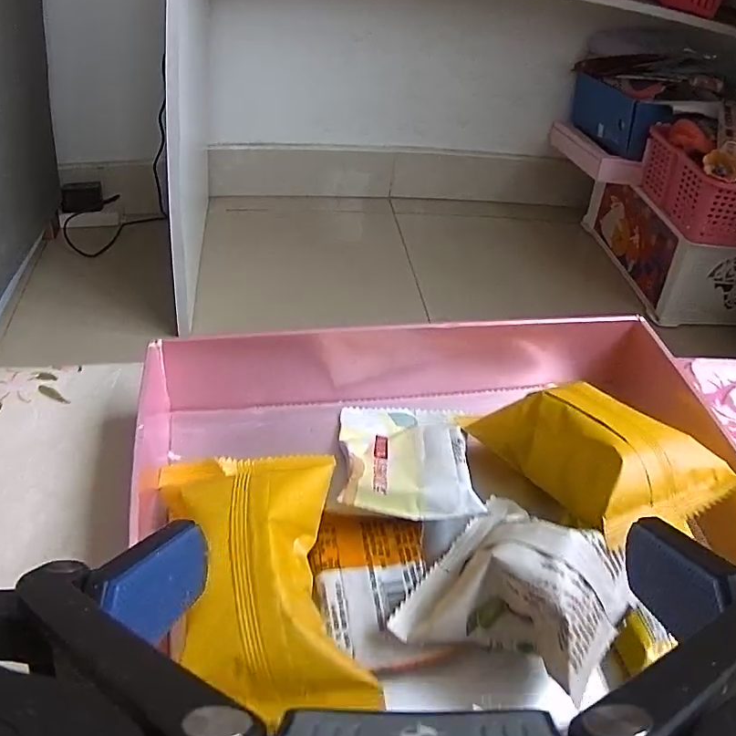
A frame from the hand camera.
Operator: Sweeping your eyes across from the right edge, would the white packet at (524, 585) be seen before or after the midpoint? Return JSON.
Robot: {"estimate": "before"}
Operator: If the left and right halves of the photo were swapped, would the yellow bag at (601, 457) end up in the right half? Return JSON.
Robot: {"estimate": "no"}
